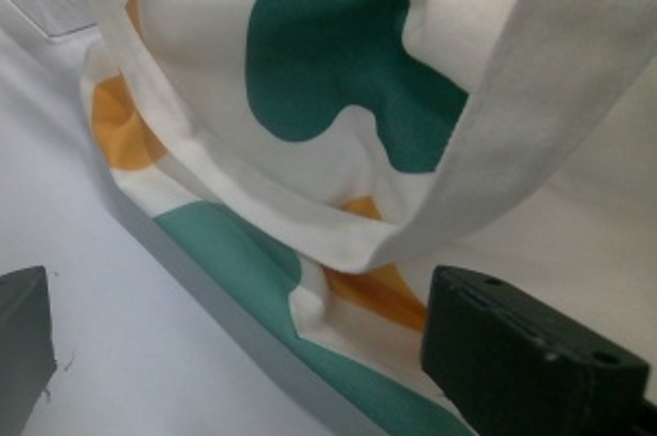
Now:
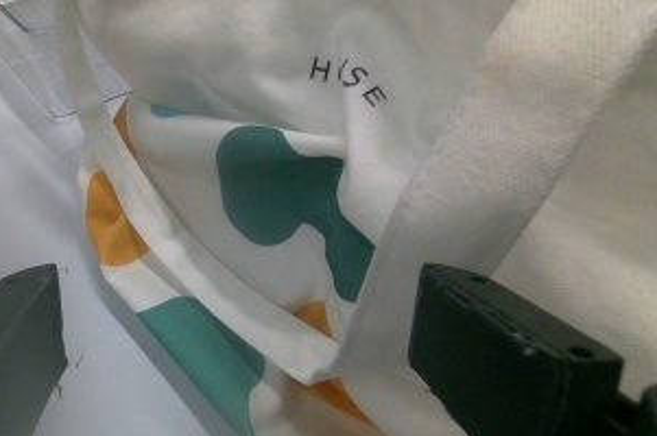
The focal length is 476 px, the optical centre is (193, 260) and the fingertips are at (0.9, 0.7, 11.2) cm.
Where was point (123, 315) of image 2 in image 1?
[136, 221]
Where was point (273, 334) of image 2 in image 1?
[314, 230]
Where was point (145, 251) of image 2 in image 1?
[160, 155]
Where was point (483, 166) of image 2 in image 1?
out of view
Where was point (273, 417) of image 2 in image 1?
[316, 320]
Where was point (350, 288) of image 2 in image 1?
[419, 160]
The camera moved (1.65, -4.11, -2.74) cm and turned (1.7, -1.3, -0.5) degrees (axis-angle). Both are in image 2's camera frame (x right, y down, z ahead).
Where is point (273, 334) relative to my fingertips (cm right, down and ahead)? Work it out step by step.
In image 1: (314, 230)
Lens distortion: small
Without the rotation = (314, 230) rotated by (-1.7, 1.3, 0.5) degrees = (326, 245)
Parallax in y = 245 - 334 = -89 px
Pixels from centre = 245 - 260 = -15 px
Depth = (focal length · move down - pixels from centre · move ahead) / parallax = (476 · (-4.11) - (-15) · (-2.74)) / (-89) = (-1956.36 - 41.1) / (-89) = -1997.46 / (-89) = 22.4 cm
Right of the camera = (x - centre x) · depth / focal length = (273 - 193) · 22.4 / 476 = 3.8 cm
Down from the camera = (y - centre y) · depth / focal length = (334 - 260) · 22.4 / 476 = 3.5 cm
From the fingertips = (right, down, depth) - fingertips = (3.8, 3.5, 22.4) - (0.9, 0.7, 11.2) = (2.9, 2.8, 11.2) cm
Would the fingertips close on that exact spot? no
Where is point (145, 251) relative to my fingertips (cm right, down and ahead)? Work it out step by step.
In image 1: (160, 155)
Lens distortion: small
Without the rotation = (160, 155) rotated by (-1.7, 1.3, 0.5) degrees = (172, 170)
Parallax in y = 170 - 251 = -81 px
Pixels from centre = 170 - 260 = -90 px
Depth = (focal length · move down - pixels from centre · move ahead) / parallax = (476 · (-4.11) - (-90) · (-2.74)) / (-81) = (-1956.36 - 246.6) / (-81) = -2202.96 / (-81) = 27.2 cm
Right of the camera = (x - centre x) · depth / focal length = (145 - 193) · 27.2 / 476 = -2.7 cm
Down from the camera = (y - centre y) · depth / focal length = (251 - 260) · 27.2 / 476 = -0.5 cm
From the fingertips = (right, down, depth) - fingertips = (-2.7, -0.5, 27.2) - (0.9, 0.7, 11.2) = (-3.6, -1.2, 16.0) cm
Would the fingertips close on that exact spot? no
